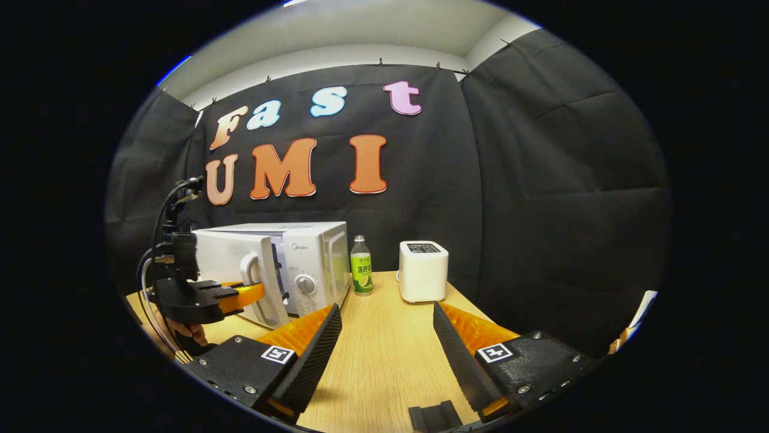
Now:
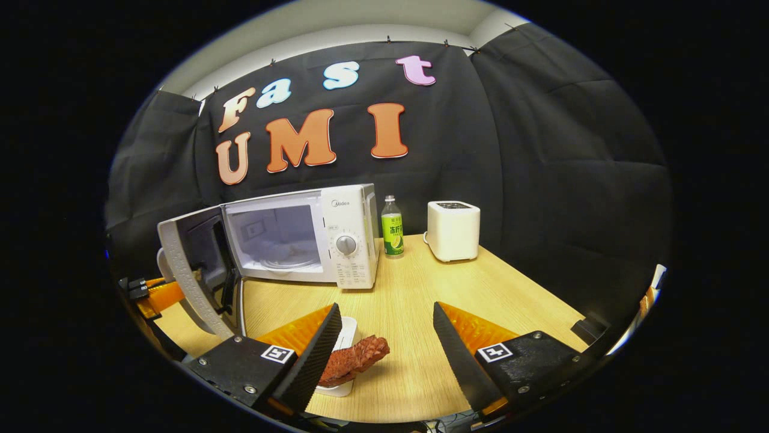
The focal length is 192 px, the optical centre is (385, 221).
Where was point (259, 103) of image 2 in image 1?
[249, 125]
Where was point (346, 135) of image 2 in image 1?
[327, 166]
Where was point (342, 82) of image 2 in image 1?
[328, 110]
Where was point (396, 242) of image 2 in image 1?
[364, 280]
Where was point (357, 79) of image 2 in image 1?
[343, 107]
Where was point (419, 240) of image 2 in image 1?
[390, 278]
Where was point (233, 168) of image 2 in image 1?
[219, 189]
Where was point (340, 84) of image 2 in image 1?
[326, 111]
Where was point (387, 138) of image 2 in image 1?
[366, 172]
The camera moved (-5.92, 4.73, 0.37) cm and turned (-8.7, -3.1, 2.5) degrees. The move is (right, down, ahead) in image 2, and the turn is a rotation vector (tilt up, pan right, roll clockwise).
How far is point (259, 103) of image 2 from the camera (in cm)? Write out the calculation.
Match in image 1: (249, 125)
Lens distortion: too large to triangulate
Depth ≈ 68.7 cm
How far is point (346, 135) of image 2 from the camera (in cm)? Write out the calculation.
Match in image 1: (327, 166)
Lens distortion: too large to triangulate
Depth ≈ 74.3 cm
